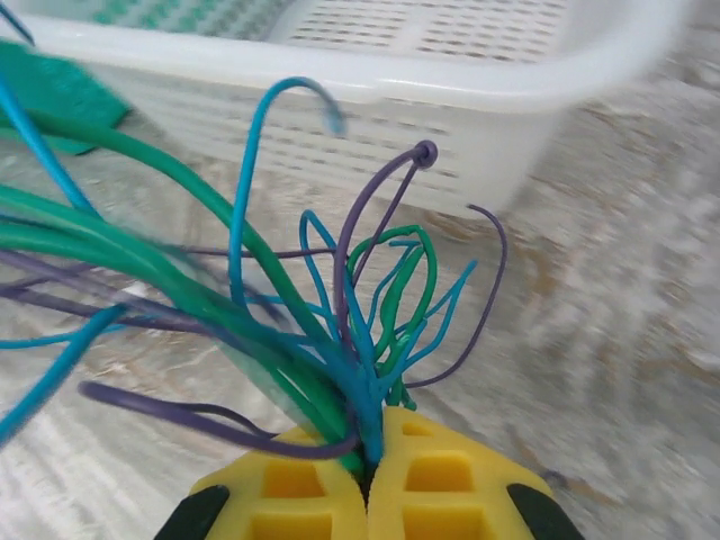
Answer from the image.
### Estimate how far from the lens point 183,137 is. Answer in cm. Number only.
23.9

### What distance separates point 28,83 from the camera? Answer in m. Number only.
0.233

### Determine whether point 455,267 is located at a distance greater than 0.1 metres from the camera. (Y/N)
Y

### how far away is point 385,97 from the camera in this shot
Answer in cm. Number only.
11.0

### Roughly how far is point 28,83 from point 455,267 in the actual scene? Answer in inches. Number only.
9.6

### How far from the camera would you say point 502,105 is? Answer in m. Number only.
0.101

